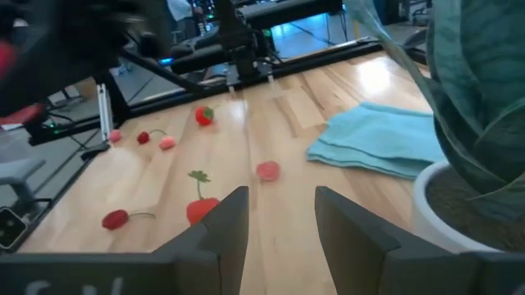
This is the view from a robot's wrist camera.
### Report fingertip-to-light blue cloth at (378,138) range. In inches, please.
11.3

### What lateral offset do the fingertips have to make up to be aligned with the potted plant at (489,148) in inches?
3.9 right

### So how far away from us is the potted plant at (489,148) in this picture in inches?
5.0

